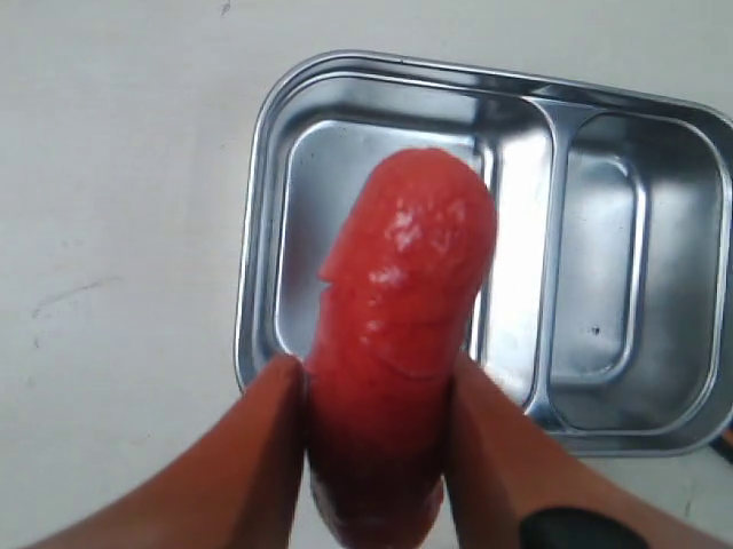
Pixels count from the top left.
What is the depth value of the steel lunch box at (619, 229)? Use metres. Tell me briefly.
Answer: Approximately 0.304 m.
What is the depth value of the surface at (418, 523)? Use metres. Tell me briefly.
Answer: Approximately 0.062 m.
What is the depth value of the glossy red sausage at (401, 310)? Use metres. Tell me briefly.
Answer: Approximately 0.089 m.
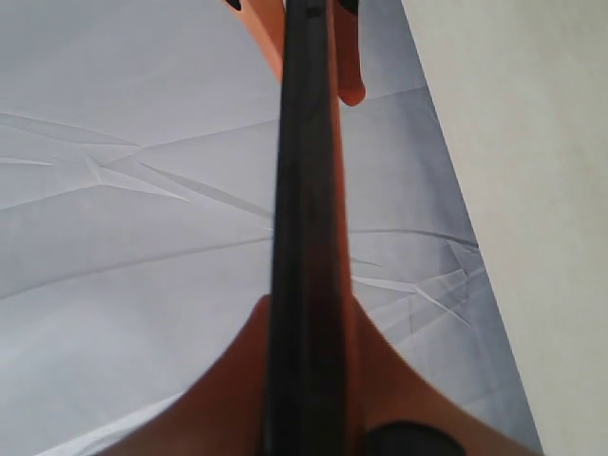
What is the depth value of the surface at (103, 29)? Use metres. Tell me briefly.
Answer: Approximately 0.552 m.
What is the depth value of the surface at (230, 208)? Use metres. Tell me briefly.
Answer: Approximately 0.556 m.
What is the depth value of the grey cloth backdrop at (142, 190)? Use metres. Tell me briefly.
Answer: Approximately 0.540 m.
